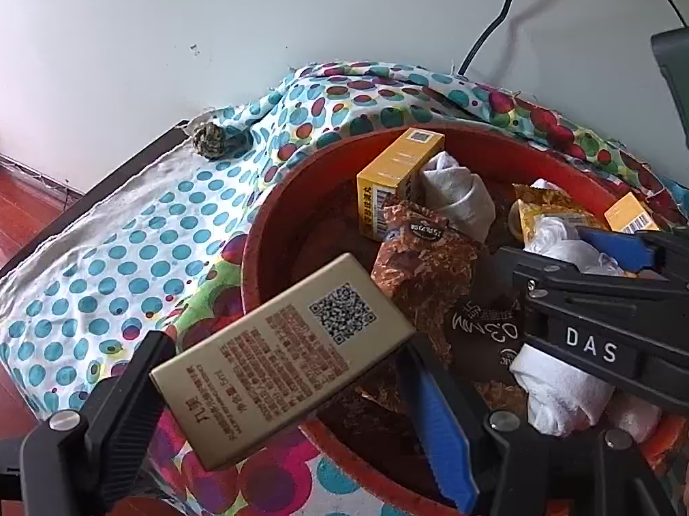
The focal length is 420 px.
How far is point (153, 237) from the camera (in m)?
0.514
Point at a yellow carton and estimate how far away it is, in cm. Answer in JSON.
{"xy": [391, 173], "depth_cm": 26.5}
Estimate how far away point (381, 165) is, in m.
0.277
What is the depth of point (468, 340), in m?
0.195
